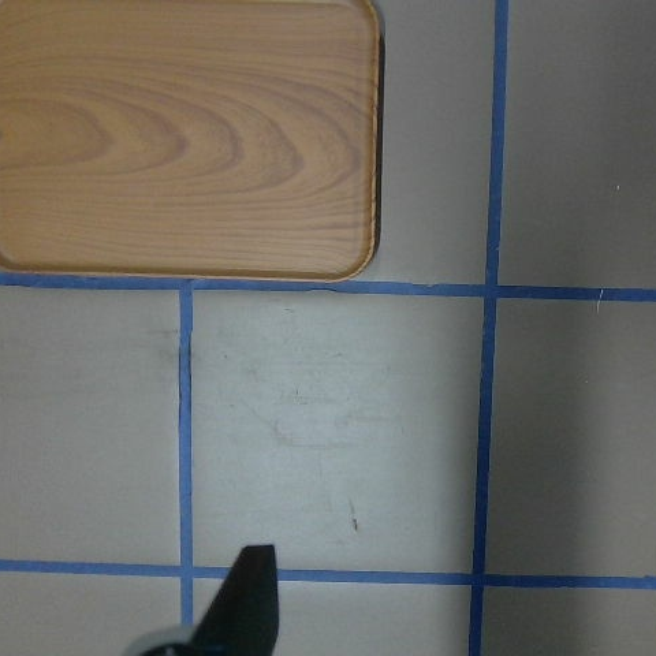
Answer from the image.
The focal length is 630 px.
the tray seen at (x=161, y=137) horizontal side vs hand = left
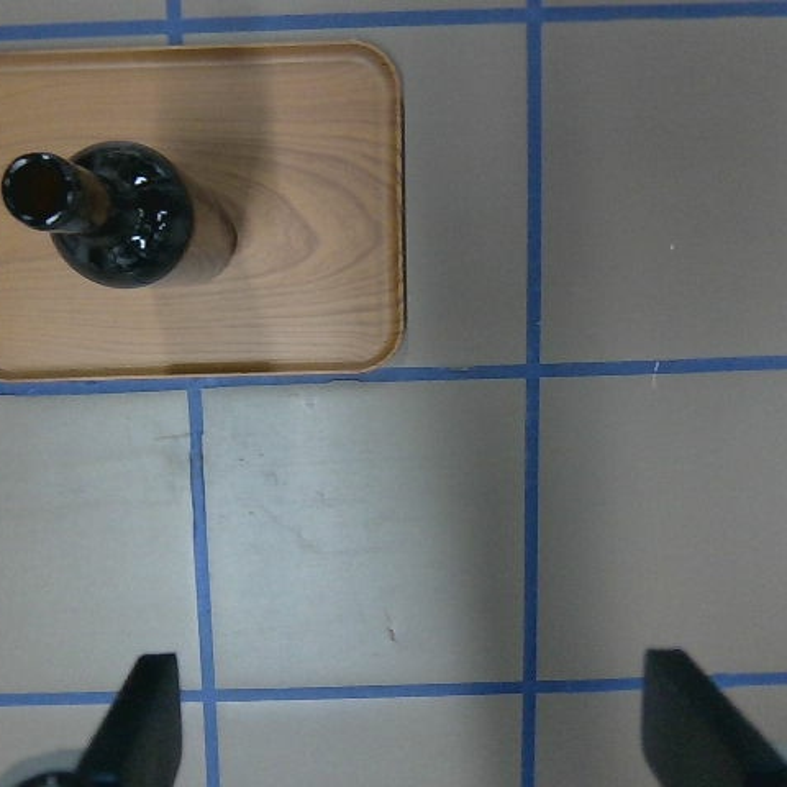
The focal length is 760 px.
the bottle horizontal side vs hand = left
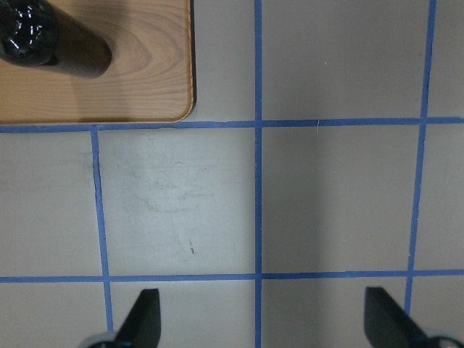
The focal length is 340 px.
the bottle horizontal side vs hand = left
